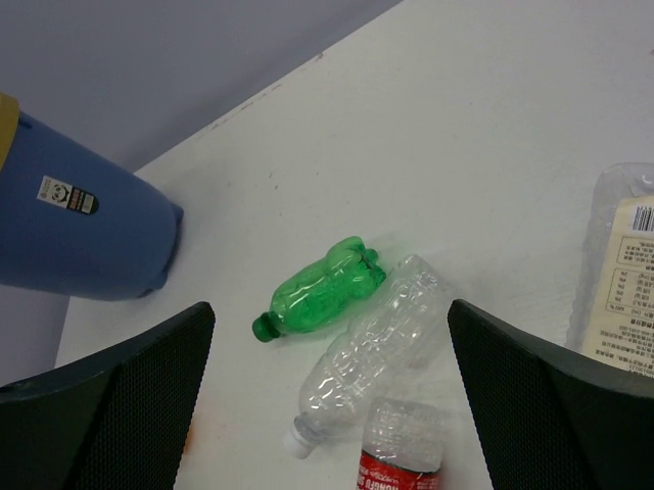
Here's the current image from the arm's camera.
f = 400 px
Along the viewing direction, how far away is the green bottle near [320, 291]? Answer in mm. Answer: The depth of the green bottle near [320, 291] is 394 mm.
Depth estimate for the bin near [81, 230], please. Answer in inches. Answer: From the viewpoint of this photo, the bin near [81, 230] is 20 in away.
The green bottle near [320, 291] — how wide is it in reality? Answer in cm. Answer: The green bottle near [320, 291] measures 6 cm across.
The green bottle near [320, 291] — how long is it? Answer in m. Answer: The real-world length of the green bottle near [320, 291] comes to approximately 0.16 m.
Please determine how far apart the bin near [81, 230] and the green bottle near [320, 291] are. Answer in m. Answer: The distance separating the bin near [81, 230] and the green bottle near [320, 291] is roughly 0.34 m.
